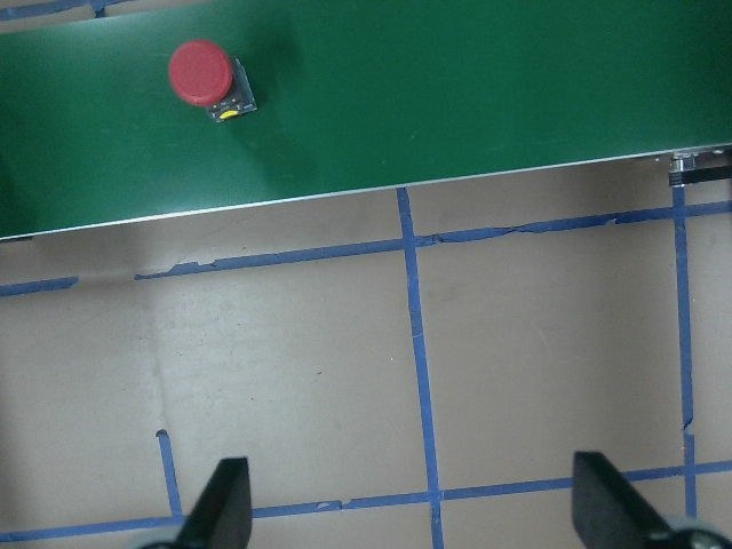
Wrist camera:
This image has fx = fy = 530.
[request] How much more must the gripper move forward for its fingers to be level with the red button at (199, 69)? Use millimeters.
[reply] 189
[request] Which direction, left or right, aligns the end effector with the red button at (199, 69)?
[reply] left
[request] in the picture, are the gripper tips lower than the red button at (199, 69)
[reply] yes
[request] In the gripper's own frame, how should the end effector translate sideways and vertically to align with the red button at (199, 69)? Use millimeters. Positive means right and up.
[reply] (-117, 166)
